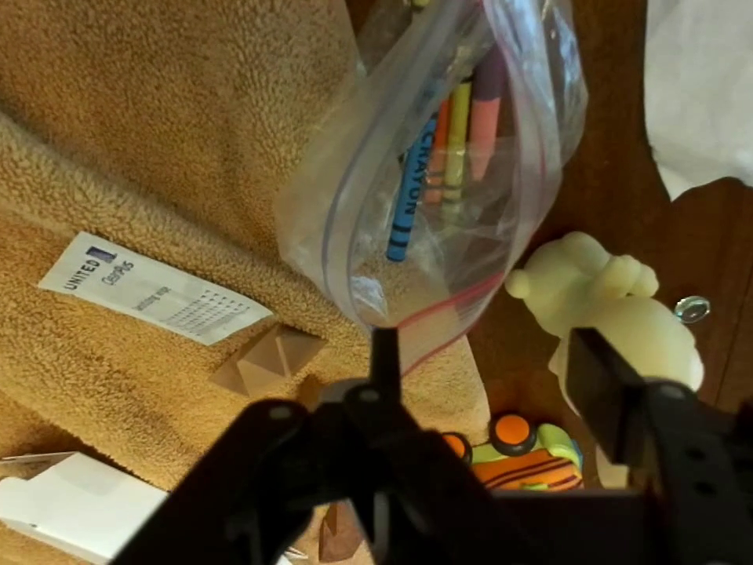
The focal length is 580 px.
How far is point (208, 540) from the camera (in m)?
0.084
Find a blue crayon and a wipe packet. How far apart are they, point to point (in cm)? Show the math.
Blue crayon: pixel (413, 192), depth ~ 22.4 cm
Wipe packet: pixel (152, 291), depth ~ 23.7 cm
Offset in the image plane ~ 11.4 cm
Depth offset = 23.7 - 22.4 = 1.3 cm
Distance = sqrt(offset in the image plane**2 + depth offset**2) = sqrt(11.4**2 + 1.3**2) = 11.5 cm
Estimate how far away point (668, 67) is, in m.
0.223
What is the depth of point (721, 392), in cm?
38.2
